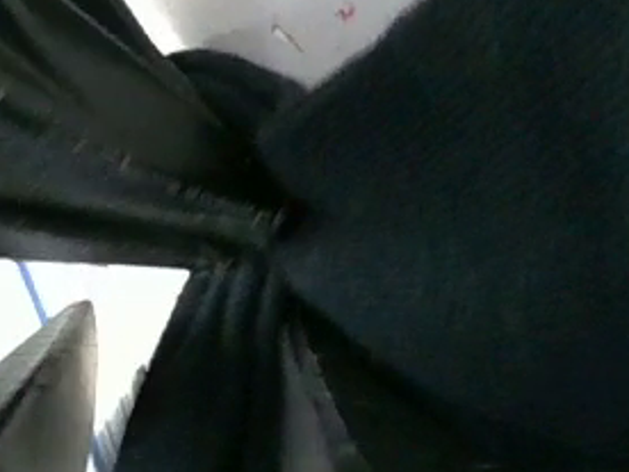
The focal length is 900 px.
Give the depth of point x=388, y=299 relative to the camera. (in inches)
Looks like 4.3 in.
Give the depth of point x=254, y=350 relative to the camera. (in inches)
Looks like 5.2 in.
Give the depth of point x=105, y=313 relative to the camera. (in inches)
Looks like 10.2 in.
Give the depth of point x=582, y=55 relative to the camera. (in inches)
Looks like 3.2 in.
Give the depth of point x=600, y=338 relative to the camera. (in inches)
Looks like 3.6 in.
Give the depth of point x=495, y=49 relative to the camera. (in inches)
Looks like 3.4 in.
